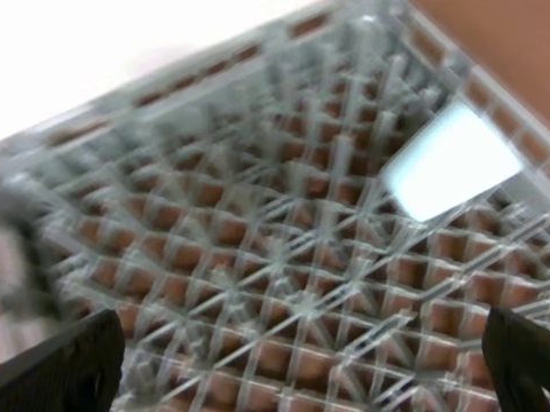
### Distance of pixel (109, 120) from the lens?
Roughly 384mm from the viewpoint.

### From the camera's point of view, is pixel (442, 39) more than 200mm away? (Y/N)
Y

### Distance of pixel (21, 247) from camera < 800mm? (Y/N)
Y

